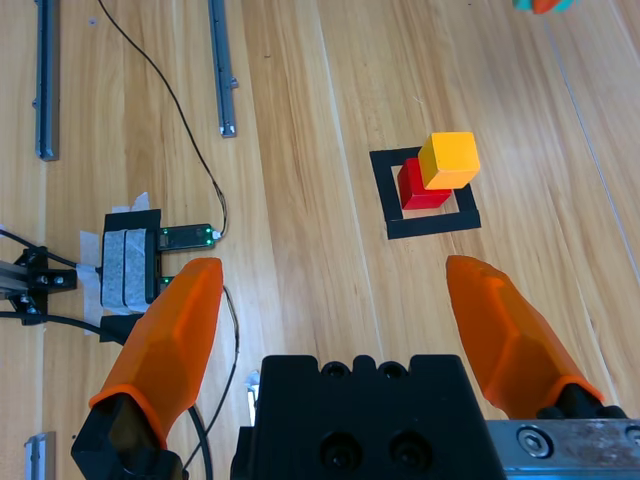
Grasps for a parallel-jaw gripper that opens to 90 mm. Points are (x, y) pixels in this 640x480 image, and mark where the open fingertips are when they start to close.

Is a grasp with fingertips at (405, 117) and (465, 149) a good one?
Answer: No

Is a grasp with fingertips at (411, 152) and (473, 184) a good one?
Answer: Yes

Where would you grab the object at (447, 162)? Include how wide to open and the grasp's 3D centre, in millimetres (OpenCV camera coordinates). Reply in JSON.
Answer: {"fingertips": [[437, 127], [441, 211]], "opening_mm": 88, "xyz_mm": [114, -77, 374]}

